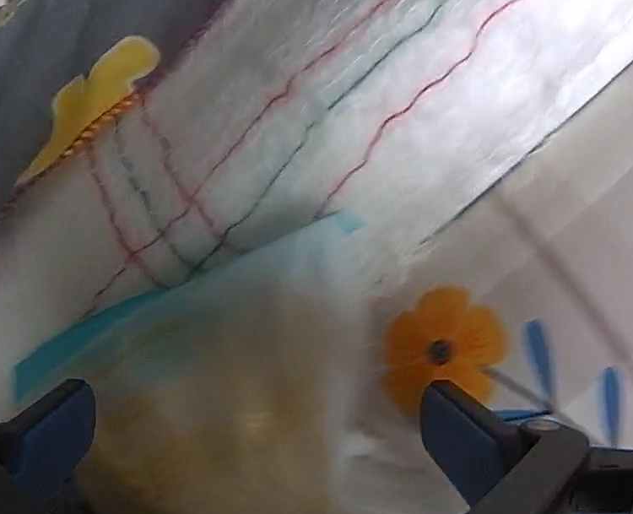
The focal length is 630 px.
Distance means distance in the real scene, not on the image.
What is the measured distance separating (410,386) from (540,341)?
0.037m

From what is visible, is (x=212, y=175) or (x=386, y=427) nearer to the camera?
(x=212, y=175)

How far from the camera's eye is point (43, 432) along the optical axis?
9.5 cm

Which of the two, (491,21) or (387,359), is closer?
(491,21)

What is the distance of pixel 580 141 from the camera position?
163mm

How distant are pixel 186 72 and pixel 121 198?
0.045 meters

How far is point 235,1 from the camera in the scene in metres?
0.189

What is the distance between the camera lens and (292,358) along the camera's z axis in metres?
0.149

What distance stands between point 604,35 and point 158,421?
148 mm

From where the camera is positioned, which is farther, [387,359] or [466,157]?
[387,359]

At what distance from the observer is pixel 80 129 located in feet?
0.645

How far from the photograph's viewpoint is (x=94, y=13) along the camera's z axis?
0.709 feet

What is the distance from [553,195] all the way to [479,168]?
30 mm

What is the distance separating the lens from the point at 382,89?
13.5 centimetres

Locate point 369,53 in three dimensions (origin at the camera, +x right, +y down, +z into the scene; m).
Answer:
(0.012, -0.045, 0.137)

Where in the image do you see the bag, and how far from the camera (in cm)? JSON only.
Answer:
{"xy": [229, 394], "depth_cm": 14.9}

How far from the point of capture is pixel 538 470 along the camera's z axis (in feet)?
0.257

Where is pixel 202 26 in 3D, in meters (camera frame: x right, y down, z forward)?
(-0.036, -0.075, 0.192)
